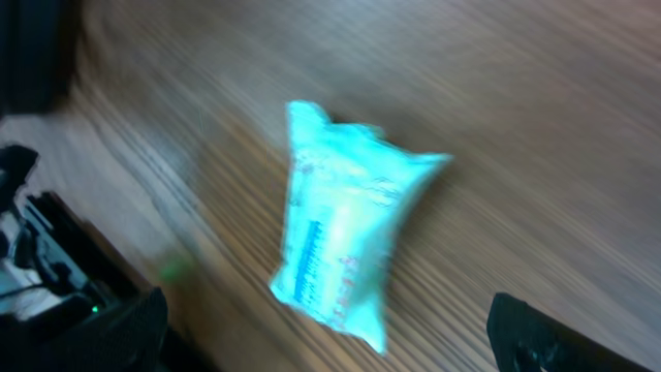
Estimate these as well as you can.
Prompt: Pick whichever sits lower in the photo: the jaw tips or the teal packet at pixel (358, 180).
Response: The jaw tips.

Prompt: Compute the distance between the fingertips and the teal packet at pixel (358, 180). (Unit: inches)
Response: 2.9 inches.

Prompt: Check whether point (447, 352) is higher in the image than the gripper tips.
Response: No.

